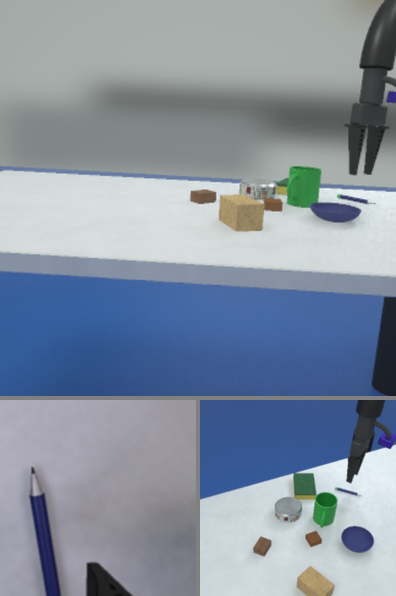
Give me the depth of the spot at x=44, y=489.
22.2 cm
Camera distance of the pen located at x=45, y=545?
22.0 cm
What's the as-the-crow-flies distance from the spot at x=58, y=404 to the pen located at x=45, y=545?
9.1 cm
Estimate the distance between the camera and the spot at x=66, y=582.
23.8 cm
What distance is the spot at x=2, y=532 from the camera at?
22.3 cm
